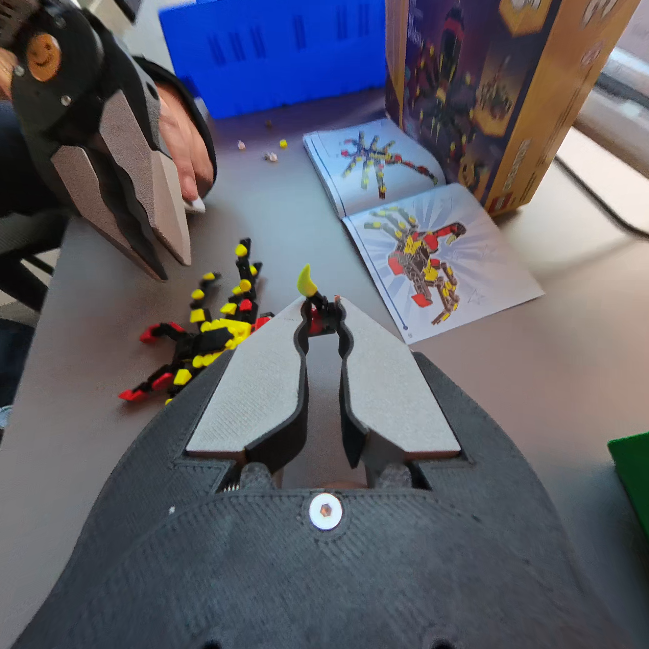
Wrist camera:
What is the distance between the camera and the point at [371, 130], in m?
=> The depth is 0.30 meters.
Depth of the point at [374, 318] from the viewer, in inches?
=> 8 inches.
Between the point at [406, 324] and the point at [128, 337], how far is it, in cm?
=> Looks like 22 centimeters.
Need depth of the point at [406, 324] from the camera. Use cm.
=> 19 centimeters from the camera.
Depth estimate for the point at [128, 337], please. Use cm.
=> Close to 22 centimeters.
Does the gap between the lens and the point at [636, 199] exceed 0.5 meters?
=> No
